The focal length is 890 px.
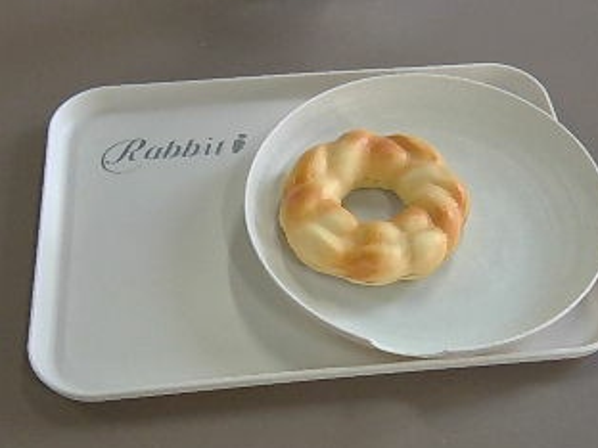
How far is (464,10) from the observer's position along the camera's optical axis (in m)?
0.638

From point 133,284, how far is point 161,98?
14.3cm

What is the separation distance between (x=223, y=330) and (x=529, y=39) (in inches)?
12.07

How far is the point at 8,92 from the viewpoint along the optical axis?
588 millimetres

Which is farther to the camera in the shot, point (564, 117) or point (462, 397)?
point (564, 117)

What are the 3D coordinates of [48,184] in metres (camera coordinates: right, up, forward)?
(-0.144, 0.022, 0.525)

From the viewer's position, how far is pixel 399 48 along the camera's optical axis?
0.612 metres

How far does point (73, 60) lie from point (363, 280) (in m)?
0.269

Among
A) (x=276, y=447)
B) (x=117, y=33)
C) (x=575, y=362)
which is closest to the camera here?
(x=276, y=447)

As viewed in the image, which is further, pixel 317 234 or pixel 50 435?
pixel 317 234

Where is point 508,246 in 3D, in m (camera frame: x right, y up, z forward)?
(0.117, -0.012, 0.496)

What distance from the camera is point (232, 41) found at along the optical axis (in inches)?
24.39

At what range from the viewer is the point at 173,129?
564mm

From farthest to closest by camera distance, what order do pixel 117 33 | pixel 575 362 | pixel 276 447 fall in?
pixel 117 33 > pixel 575 362 > pixel 276 447

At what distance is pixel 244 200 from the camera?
1.605 ft

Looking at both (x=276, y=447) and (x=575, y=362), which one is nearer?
(x=276, y=447)

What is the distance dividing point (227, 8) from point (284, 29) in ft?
0.151

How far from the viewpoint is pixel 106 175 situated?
0.539 meters

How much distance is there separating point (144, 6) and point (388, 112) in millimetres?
203

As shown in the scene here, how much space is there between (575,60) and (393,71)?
12.4cm

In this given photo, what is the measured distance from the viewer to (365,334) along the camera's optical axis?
1.499ft

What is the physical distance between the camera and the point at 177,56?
2.001 ft

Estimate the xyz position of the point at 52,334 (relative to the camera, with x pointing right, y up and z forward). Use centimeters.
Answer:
(-12.8, -5.7, 46.5)
